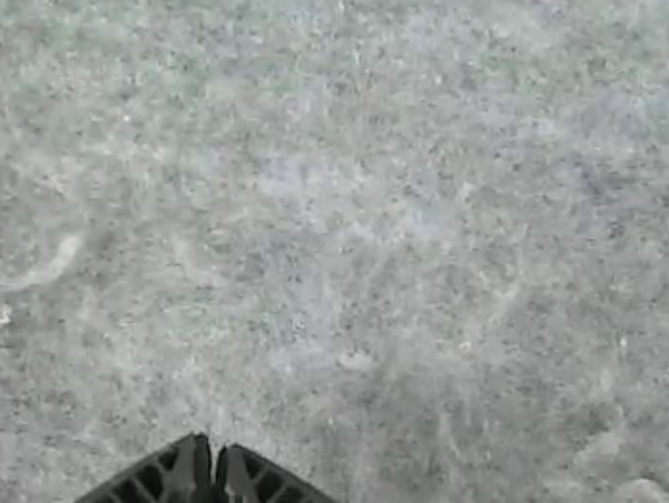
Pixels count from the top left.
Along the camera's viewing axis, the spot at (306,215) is 0.215 m out.
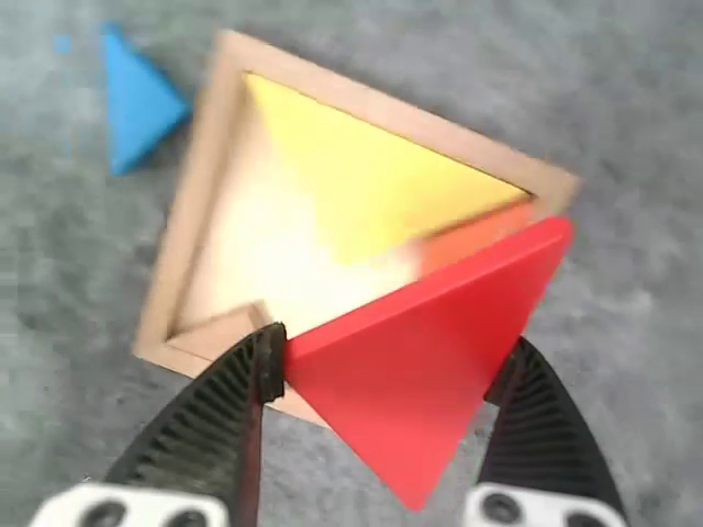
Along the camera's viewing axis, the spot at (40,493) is 0.218 m out.
